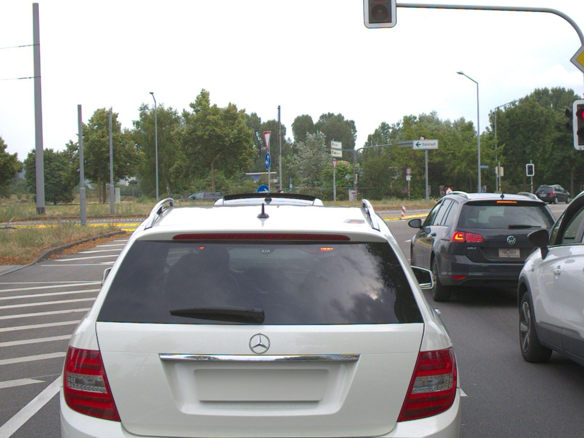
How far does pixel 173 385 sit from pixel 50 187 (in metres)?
47.0

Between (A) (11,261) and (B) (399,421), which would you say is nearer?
(B) (399,421)

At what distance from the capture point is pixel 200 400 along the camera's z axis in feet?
15.6

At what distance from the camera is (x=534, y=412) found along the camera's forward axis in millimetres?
8601

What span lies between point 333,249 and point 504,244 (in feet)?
35.9

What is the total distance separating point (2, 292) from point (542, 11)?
12304 mm

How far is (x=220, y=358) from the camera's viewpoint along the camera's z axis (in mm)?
4789

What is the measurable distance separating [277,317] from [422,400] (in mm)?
651

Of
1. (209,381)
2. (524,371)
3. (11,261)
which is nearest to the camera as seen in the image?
(209,381)

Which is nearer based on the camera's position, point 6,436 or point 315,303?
point 315,303

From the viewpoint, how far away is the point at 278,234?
5.18 m

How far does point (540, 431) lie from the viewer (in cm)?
797

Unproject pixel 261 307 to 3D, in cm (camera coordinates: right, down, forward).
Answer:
(-12, 34, 486)

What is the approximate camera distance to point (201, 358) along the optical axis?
4800 mm

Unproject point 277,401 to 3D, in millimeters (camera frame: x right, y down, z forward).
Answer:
(-57, 692, 4769)

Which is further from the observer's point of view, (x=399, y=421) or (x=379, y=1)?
(x=379, y=1)

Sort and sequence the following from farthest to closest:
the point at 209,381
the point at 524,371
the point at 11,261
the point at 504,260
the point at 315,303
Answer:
the point at 11,261 → the point at 504,260 → the point at 524,371 → the point at 315,303 → the point at 209,381

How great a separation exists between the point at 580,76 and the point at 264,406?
20.7 metres

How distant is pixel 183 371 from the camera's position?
4.85 metres

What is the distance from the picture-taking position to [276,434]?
4759 millimetres

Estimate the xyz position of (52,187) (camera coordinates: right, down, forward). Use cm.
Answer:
(-972, -125, 5089)

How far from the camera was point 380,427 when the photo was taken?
4804 mm

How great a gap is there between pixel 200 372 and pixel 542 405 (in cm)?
463
